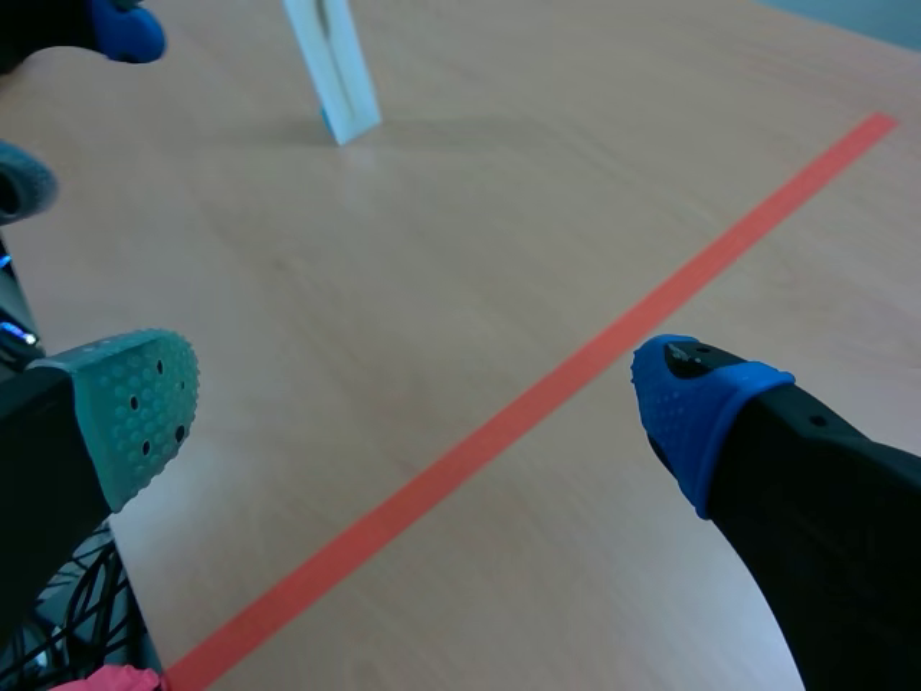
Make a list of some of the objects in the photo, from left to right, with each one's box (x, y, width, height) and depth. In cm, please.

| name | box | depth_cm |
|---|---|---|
| red tape strip | [167, 114, 731, 577] | 28.2 |
| white rectangular block | [283, 0, 98, 144] | 42.2 |

